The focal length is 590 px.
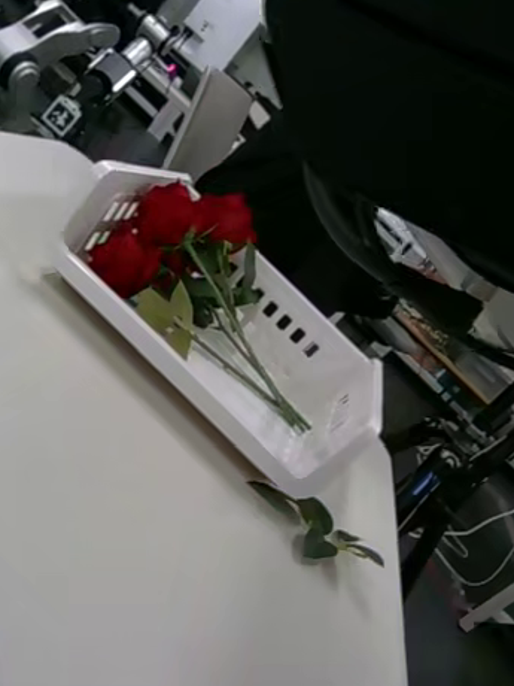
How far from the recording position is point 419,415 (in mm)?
4641

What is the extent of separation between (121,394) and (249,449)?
128mm

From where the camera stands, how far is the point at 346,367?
760 millimetres

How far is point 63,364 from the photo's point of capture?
0.478 meters

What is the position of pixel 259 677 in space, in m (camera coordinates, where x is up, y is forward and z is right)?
(-0.221, 0.379, 0.002)

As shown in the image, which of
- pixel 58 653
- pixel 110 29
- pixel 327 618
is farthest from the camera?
pixel 110 29

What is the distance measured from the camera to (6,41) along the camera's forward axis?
1743 mm

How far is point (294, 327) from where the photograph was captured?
77.2 cm

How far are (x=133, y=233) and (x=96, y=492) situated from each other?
31.2cm

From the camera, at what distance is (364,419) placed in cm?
57.6

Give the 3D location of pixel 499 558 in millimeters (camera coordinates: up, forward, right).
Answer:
(-1134, 3089, 1273)

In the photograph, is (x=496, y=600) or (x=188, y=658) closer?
(x=188, y=658)

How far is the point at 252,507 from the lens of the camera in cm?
52.6

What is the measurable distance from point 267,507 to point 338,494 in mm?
166

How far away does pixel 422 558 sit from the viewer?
4.239 feet

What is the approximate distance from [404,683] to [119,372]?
1.202 ft

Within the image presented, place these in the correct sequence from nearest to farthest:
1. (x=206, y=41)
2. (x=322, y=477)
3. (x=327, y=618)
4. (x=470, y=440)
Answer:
(x=327, y=618) < (x=322, y=477) < (x=470, y=440) < (x=206, y=41)

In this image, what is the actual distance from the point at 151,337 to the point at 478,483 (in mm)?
799

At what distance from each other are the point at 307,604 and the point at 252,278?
0.412 metres

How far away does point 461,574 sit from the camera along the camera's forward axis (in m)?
2.818

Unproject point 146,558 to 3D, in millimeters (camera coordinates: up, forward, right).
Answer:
(-144, 386, -74)

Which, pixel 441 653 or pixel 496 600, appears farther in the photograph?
pixel 496 600

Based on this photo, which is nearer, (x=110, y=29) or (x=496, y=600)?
(x=110, y=29)
